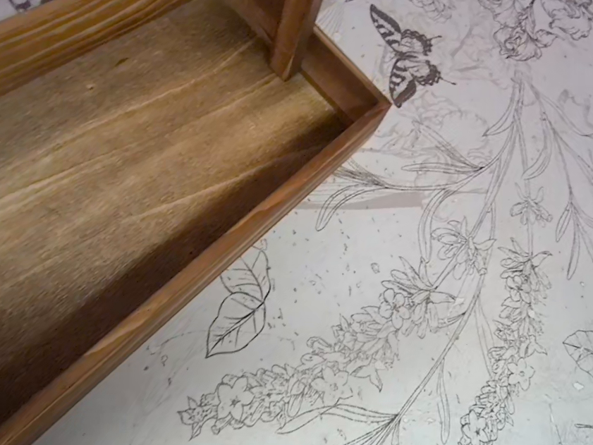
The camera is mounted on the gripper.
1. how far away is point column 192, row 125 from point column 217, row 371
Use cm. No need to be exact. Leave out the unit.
14
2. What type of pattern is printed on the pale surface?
Line-drawn flowers, leaves and a butterfly
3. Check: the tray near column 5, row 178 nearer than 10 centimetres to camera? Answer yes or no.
No
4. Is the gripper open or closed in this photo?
Cannot be determined; no gripper is visible
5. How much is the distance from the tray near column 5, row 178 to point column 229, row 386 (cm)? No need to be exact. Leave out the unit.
15
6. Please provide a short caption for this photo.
Wooden tray on a botanical-print surface
